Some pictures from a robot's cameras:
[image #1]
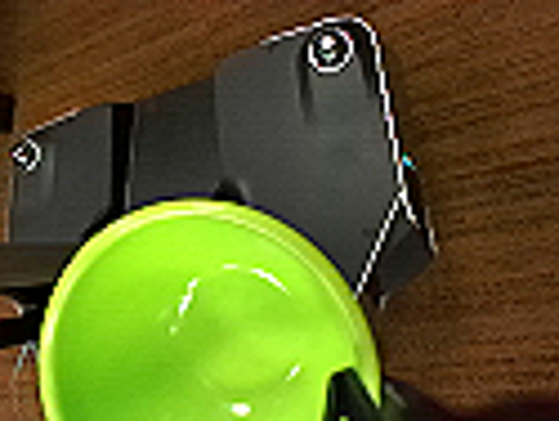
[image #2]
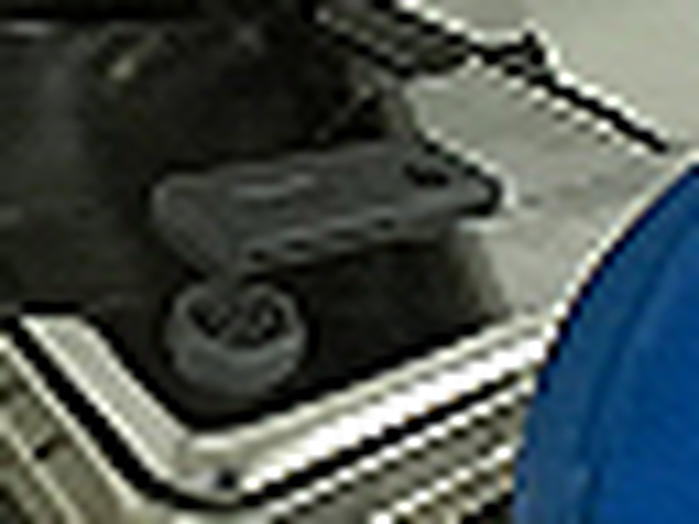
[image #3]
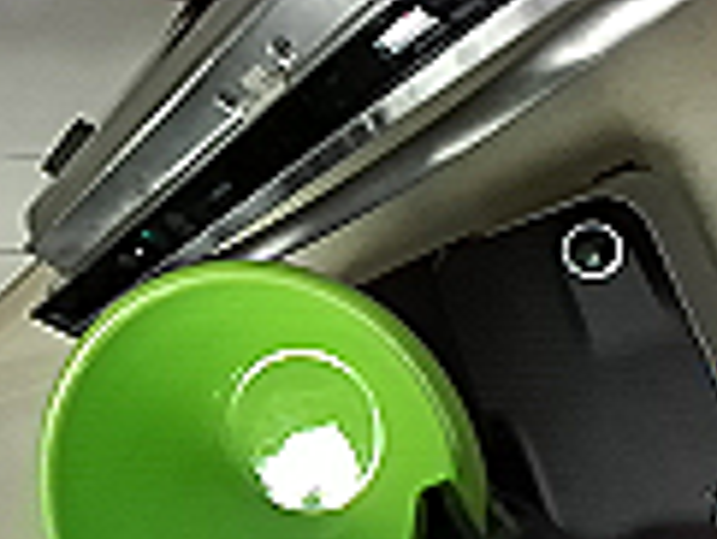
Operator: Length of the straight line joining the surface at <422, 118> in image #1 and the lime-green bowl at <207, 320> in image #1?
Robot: 57.7 cm
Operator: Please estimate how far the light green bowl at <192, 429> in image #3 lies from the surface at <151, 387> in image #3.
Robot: 2.3 cm
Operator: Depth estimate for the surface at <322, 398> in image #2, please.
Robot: 40.0 cm
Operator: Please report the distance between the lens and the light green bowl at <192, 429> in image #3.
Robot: 20.7 cm
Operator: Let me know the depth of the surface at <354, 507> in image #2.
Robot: 38.9 cm
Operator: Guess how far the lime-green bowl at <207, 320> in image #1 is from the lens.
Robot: 17.2 cm
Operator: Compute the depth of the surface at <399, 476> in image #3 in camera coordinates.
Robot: 19.4 cm
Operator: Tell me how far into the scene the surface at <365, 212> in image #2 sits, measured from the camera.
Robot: 54.7 cm
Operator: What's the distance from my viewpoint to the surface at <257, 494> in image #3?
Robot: 20.1 cm
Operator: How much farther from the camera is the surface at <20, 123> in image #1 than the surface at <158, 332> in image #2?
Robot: 71.0 cm
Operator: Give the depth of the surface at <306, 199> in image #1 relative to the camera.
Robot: 47.7 cm
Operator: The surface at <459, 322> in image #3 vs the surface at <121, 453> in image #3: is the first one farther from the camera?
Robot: yes
